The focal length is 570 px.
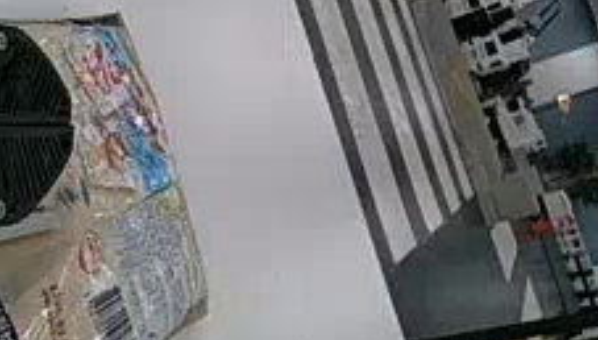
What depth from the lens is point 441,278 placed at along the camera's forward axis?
13.031 ft

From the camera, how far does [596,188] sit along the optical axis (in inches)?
551.27

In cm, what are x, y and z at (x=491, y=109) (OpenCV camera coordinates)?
(285.3, -92.5, 880.6)

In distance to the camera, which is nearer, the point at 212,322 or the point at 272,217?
the point at 212,322

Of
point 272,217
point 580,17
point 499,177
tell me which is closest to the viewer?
point 272,217

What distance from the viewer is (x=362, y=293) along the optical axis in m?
0.565

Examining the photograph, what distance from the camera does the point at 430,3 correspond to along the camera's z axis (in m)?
7.431

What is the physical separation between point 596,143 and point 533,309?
7868mm

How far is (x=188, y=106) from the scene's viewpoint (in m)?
0.392

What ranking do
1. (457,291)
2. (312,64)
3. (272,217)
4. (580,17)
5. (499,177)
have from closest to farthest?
(272,217) < (312,64) < (457,291) < (499,177) < (580,17)

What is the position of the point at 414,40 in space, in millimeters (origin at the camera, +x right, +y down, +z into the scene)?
(1180, -1339, 5936)

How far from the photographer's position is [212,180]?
1.288ft

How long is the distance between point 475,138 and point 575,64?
8.341 meters

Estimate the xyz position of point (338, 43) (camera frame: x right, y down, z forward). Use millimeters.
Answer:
(235, -782, 3512)

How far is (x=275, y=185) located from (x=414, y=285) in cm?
305.7

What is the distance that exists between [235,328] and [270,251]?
0.263 ft

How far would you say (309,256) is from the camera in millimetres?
489

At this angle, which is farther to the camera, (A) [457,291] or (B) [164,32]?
(A) [457,291]

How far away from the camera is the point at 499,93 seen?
29.762 feet

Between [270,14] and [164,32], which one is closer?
[164,32]

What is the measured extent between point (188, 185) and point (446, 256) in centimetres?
415.5

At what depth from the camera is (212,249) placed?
369 millimetres

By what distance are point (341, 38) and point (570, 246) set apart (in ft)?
39.007
